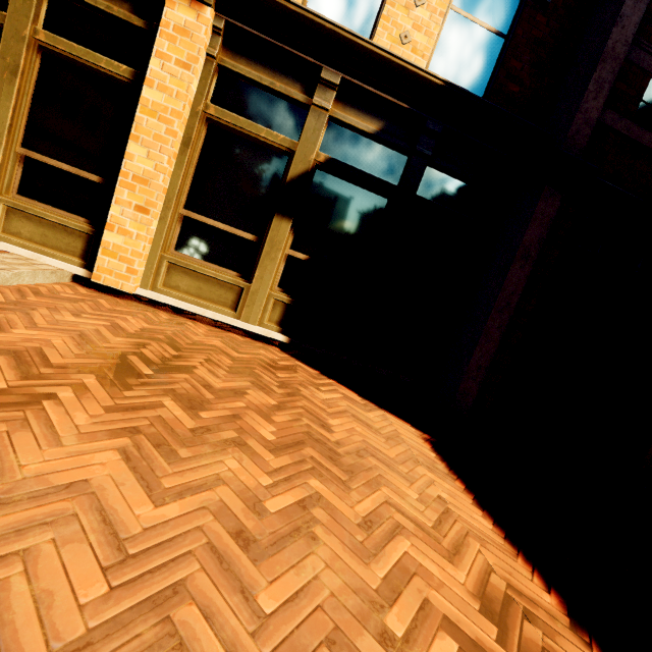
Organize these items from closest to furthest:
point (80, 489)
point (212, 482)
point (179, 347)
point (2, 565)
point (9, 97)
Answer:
point (2, 565), point (80, 489), point (212, 482), point (179, 347), point (9, 97)

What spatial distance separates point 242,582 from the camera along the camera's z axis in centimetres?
118

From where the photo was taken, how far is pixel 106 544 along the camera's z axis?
114 cm

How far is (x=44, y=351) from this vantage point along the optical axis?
227cm

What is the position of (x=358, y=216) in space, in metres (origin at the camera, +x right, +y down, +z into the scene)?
(0.46, -1.57, 4.68)

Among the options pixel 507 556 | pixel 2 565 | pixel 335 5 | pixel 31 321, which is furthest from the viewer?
pixel 335 5

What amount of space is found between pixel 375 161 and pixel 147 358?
3848mm

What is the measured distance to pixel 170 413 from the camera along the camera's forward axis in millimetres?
2082

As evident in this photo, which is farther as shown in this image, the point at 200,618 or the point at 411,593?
the point at 411,593

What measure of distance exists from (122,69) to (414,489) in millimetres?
5502

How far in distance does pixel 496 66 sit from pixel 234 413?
19.1ft

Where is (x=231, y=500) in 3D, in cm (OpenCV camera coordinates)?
(-45, 83, 154)

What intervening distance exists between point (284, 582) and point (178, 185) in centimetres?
443

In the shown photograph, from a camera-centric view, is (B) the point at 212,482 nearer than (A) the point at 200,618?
No

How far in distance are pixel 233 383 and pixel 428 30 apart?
17.2ft

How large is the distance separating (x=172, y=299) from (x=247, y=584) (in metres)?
3.92

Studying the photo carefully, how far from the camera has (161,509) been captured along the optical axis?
1351 mm

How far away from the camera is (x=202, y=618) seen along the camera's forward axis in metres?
1.02

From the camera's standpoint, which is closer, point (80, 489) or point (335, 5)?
point (80, 489)

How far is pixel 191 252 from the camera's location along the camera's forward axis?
4555 millimetres

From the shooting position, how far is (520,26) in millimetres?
4535

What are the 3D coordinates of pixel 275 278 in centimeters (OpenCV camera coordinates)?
(-72, -67, 464)

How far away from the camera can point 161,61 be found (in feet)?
12.5
